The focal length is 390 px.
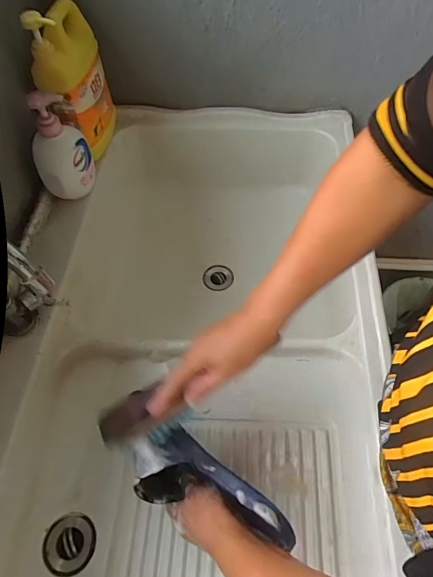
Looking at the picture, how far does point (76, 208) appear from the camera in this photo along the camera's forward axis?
71.4cm

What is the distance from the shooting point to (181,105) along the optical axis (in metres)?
0.802

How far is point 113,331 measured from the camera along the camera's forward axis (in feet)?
2.750

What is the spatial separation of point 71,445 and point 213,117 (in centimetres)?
65.0

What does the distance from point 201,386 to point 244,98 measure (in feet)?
2.008

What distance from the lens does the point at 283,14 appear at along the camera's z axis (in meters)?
0.647

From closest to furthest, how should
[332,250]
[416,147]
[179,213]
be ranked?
[416,147], [332,250], [179,213]

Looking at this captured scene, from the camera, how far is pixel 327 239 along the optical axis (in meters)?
0.358

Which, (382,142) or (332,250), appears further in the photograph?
(332,250)

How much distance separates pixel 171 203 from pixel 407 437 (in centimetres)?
68.7

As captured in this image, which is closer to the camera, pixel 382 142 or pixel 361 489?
pixel 382 142

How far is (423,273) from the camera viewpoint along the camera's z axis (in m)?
1.156

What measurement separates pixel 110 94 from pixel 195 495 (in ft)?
2.350

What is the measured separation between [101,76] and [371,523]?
79.7 cm

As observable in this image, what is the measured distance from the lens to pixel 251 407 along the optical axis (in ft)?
1.780

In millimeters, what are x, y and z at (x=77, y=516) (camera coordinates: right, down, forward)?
(-182, 299, 513)

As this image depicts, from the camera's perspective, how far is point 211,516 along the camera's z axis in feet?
1.255

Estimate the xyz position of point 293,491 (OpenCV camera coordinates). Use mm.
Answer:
(94, 246, 474)

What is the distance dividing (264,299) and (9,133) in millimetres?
526

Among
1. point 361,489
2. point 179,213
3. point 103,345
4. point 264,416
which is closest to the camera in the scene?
point 361,489

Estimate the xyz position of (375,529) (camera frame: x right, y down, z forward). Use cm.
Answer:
(17.8, 26.8, 43.6)

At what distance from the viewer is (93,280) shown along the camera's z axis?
2.750 ft

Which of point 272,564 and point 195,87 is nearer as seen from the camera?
point 272,564
